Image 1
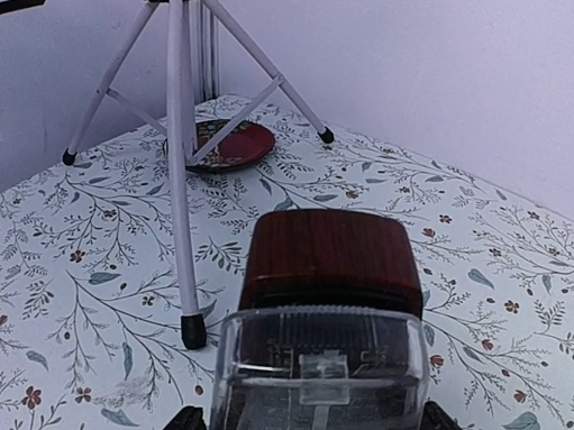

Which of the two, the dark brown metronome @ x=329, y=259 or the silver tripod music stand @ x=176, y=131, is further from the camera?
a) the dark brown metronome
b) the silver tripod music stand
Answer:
b
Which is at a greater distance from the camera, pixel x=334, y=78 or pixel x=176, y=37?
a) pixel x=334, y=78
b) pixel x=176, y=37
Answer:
a
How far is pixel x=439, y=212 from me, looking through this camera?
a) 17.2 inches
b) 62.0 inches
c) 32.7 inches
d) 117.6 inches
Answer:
a
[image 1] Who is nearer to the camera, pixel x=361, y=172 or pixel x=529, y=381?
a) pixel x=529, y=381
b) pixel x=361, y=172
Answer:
a
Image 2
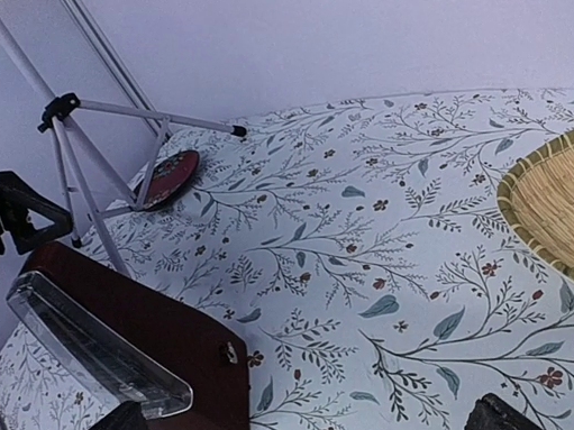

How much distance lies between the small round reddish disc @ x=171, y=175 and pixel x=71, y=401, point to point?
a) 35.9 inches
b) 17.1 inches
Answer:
b
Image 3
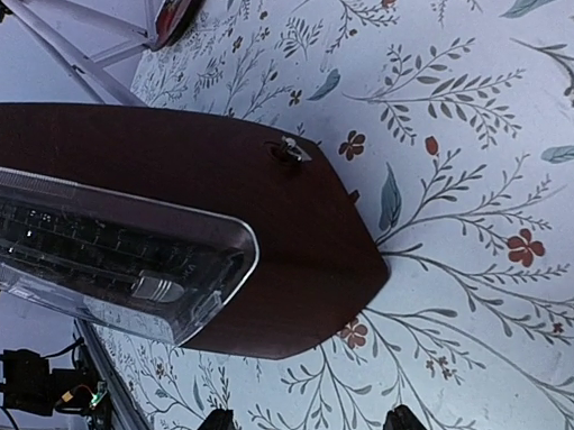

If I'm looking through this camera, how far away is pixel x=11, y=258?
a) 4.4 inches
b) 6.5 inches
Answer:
a
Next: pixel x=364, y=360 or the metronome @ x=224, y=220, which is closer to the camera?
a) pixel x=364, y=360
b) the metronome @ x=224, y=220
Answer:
b
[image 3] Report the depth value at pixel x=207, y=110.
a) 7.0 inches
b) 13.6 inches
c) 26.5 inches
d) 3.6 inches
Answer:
b
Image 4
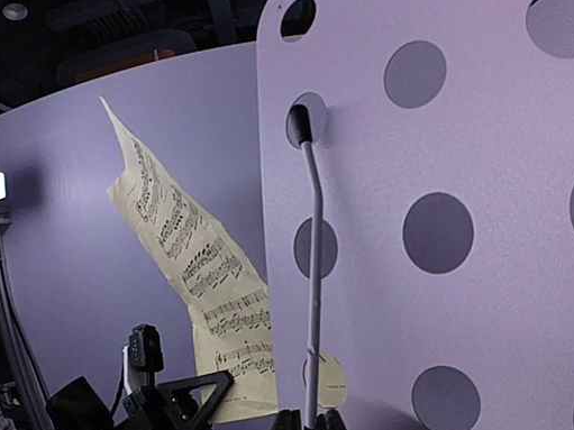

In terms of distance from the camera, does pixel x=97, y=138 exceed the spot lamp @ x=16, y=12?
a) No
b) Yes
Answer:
a
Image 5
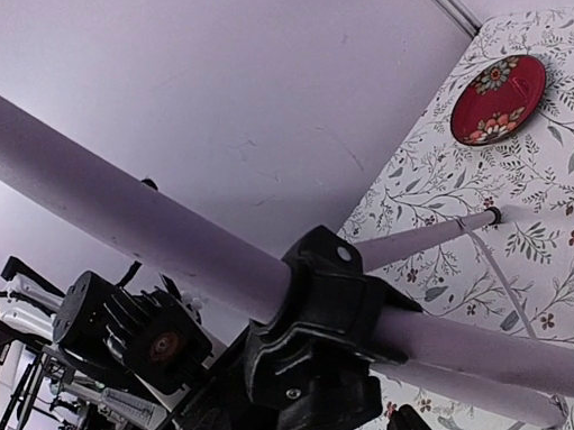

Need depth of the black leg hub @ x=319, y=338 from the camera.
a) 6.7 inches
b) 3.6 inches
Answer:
b
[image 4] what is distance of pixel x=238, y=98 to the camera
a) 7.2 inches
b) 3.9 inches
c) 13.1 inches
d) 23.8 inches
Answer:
d
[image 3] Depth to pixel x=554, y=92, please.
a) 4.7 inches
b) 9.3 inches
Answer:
a
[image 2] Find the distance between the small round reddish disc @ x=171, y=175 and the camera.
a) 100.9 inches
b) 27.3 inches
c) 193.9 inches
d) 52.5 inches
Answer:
b
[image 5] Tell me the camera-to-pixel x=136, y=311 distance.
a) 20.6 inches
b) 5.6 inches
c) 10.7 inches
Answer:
b
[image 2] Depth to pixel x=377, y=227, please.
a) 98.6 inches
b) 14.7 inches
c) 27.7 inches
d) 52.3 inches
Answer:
b
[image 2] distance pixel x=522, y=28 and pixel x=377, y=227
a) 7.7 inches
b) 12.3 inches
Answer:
b
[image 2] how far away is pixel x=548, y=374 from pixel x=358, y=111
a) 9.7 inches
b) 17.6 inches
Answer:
b
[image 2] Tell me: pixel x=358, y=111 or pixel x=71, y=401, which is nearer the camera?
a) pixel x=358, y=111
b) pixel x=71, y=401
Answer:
b
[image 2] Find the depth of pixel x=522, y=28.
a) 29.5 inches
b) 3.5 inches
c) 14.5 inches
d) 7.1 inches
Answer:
c
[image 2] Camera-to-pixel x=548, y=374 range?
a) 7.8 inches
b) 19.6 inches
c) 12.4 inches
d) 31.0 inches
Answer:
a
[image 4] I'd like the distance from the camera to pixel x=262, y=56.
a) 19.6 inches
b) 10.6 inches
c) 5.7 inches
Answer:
c
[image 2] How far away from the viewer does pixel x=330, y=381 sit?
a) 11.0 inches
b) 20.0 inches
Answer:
a
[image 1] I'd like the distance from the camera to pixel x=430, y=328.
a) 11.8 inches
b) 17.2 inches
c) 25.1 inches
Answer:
a
